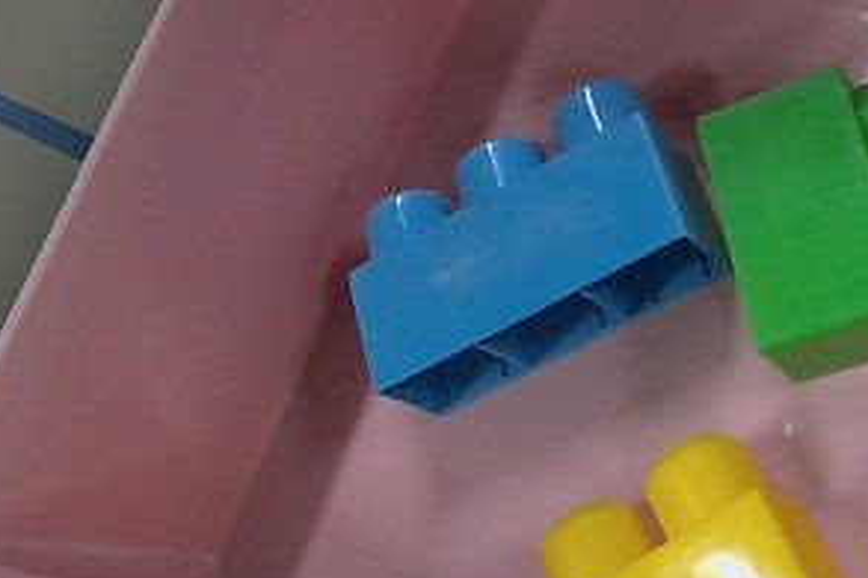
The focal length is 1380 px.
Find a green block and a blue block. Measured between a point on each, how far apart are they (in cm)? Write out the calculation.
Green block: pixel (857, 244), depth ~ 31.3 cm
Blue block: pixel (561, 247), depth ~ 34.9 cm
Offset in the image plane ~ 6.6 cm
Depth offset = 34.9 - 31.3 = 3.6 cm
Straight-line distance = sqrt(offset in the image plane**2 + depth offset**2) = sqrt(6.6**2 + 3.6**2) = 7.5 cm
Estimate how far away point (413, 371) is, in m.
0.358
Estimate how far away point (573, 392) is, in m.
0.374
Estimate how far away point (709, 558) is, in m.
0.306
